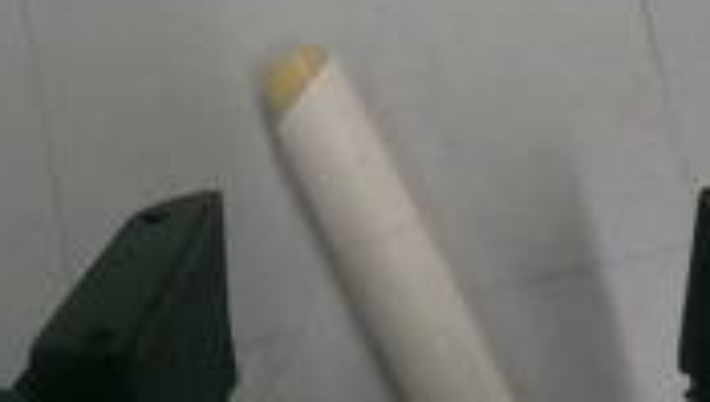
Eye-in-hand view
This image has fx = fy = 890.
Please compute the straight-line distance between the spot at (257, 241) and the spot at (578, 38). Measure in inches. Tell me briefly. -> Approximately 2.2in.
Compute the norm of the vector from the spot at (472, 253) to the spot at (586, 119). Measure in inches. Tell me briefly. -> Approximately 1.0in.
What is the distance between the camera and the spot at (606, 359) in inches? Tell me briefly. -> Depth: 5.1in.
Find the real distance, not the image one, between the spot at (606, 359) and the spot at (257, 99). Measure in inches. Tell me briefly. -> My estimate is 2.5in.
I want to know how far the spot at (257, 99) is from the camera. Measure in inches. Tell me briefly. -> Looks like 5.2in.
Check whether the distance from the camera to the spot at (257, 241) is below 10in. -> Yes.
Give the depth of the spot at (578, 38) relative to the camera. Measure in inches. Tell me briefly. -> Maybe 5.2in.
